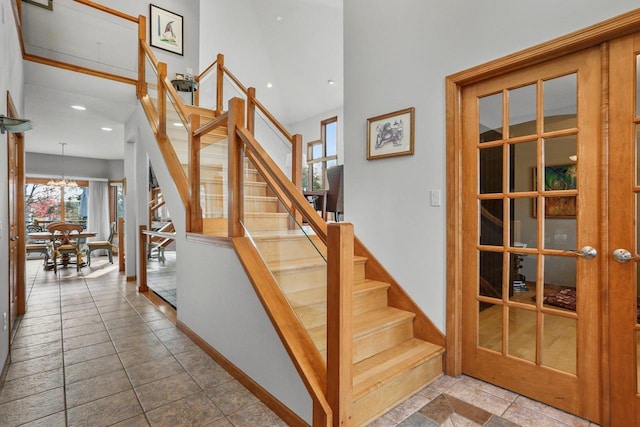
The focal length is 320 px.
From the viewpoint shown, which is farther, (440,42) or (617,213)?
(440,42)

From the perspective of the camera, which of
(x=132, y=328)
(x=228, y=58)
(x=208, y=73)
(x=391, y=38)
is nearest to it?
(x=391, y=38)

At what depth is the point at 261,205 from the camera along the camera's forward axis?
2.21 meters

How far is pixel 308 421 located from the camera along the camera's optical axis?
5.27 feet

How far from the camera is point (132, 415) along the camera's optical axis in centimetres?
179

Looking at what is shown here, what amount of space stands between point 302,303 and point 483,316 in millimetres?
1265

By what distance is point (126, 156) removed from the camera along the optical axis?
5.83 meters

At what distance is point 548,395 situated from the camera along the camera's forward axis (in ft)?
6.07

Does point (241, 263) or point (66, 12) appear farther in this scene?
point (66, 12)

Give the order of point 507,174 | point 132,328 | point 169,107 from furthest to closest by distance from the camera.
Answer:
point 169,107 → point 132,328 → point 507,174

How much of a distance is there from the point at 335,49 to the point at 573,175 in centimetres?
628

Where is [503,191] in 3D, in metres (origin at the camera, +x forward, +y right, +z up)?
(2.06, 1.19, 0.14)

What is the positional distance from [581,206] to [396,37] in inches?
68.8

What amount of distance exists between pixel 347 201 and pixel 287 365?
157 centimetres

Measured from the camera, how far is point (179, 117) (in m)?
3.48

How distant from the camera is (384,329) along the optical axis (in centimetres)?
217

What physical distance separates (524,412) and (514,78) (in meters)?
1.99

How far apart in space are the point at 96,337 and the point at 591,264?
3.85m

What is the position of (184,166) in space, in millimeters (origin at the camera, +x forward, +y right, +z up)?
(3293, -1410, 489)

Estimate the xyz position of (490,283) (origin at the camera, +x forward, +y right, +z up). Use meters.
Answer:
(2.12, 1.14, -0.47)

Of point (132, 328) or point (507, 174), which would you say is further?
point (132, 328)

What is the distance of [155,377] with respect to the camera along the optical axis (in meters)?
2.20

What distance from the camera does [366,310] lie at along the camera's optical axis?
7.89ft
